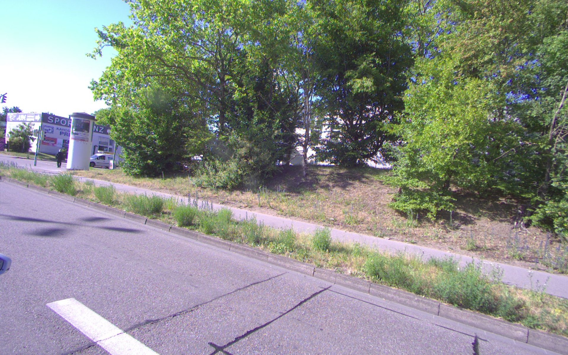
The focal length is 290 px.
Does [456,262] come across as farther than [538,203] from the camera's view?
No

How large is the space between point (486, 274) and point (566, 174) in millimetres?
5216

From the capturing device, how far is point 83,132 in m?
20.9

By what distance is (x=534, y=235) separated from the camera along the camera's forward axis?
8.35 m

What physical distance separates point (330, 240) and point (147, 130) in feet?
45.2

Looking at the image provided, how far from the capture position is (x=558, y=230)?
8.41 m

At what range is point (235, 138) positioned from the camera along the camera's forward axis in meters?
14.6

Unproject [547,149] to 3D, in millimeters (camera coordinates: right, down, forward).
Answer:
(6933, -925, 7717)

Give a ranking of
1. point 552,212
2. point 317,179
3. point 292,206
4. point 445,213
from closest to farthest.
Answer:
point 552,212 < point 445,213 < point 292,206 < point 317,179

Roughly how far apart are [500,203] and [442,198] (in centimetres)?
247

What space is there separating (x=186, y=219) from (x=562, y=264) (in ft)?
29.3

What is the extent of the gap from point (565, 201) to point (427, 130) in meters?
3.96

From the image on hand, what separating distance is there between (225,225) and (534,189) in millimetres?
9164

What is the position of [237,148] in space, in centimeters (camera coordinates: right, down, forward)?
(-235, -175, 1450)

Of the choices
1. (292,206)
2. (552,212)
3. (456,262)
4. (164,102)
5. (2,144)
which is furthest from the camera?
(2,144)

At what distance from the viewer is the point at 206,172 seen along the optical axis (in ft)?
47.5

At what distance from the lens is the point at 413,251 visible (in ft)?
24.1

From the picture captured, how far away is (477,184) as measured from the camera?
975cm

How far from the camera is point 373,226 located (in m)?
9.51

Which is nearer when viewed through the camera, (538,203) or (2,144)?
(538,203)

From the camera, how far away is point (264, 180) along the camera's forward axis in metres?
14.3

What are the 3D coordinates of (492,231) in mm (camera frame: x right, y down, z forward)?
(6234, 1341, 8786)
